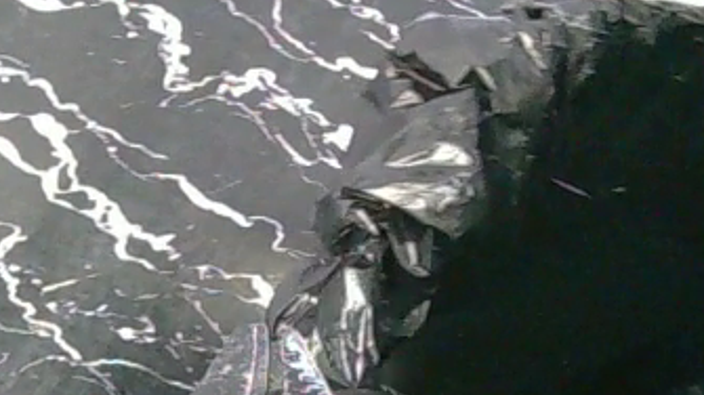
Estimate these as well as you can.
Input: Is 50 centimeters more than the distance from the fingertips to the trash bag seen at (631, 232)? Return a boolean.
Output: true
